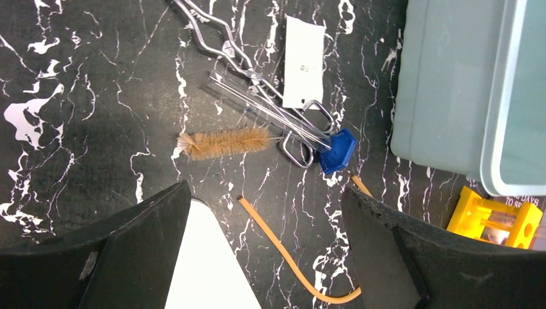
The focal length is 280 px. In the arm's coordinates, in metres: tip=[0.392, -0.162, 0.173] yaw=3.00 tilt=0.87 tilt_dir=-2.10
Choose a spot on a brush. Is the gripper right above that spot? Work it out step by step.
Brush: pixel (209, 145)
Where the gripper would land: (204, 162)
Gap right in the picture ≈ 0.000 m
Gap up in the picture ≈ 0.018 m
Picture right, in the arm's axes = (cos(yaw), sin(yaw)) = (cos(3.00), sin(3.00)) = (-0.990, 0.141)
Picture up, in the arm's axes = (-sin(yaw), cos(yaw)) = (-0.141, -0.990)
Move = gap right × picture right + gap up × picture up = 0.000 × (-0.990, 0.141) + 0.018 × (-0.141, -0.990) = (-0.003, -0.018) m
New position = tip + move = (0.392, -0.162) + (-0.003, -0.018) = (0.389, -0.180) m
Distance to move = √((-0.003)² + (-0.018)²) = 0.018 m
Lined up (within 0.02 m)? 0.018 < 0.02, so yes
